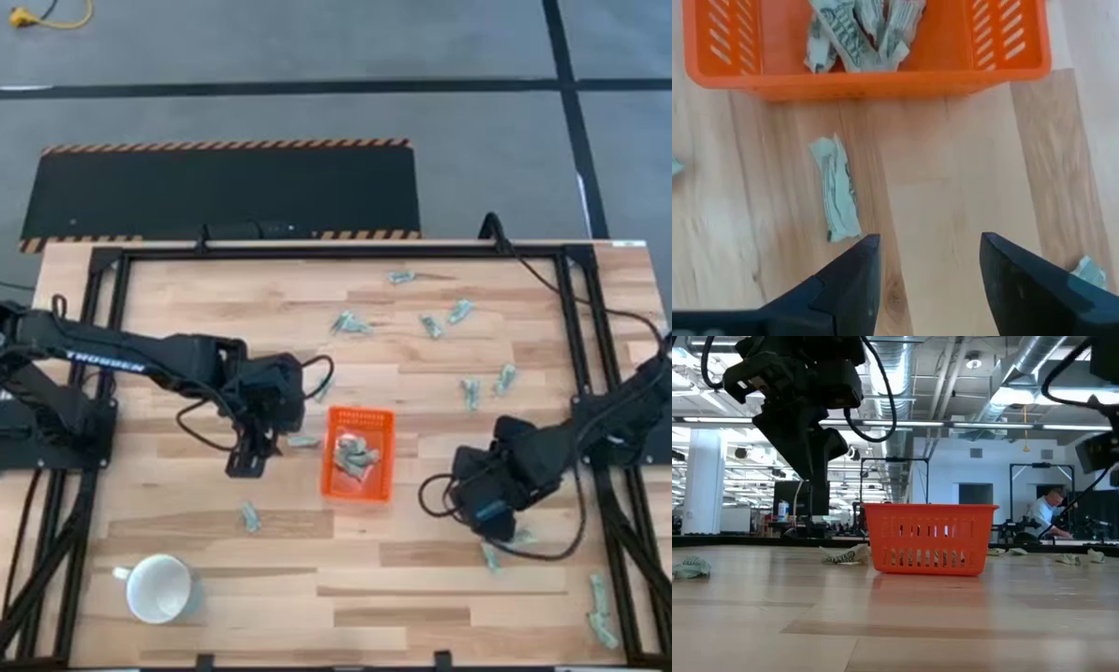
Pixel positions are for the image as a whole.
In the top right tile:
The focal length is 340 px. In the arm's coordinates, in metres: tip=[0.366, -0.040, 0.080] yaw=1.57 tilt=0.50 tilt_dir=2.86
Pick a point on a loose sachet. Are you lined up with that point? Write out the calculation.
Loose sachet: at (838, 191)
Spot straight below the gripper: (900, 242)
Error right in the image: about -0.035 m
Error up in the image: about 0.028 m
Image right, in the arm's axes = (cos(yaw), sin(yaw)) = (cos(1.57), sin(1.57)) = (0.001, 1.000)
Image up, in the arm's axes = (-sin(yaw), cos(yaw)) = (-1.000, 0.001)
Move = error right * image right + error up * image up = -0.035 * (0.001, 1.000) + 0.028 * (-1.000, 0.001) = (-0.028, -0.035) m
Goal = tip + move = (0.366, -0.040) + (-0.028, -0.035) = (0.338, -0.075) m
Distance to move = sqrt((-0.028)^2 + (-0.035)^2) = 0.045 m
Lined up (within 0.02 m)? 0.045 >= 0.02, so no
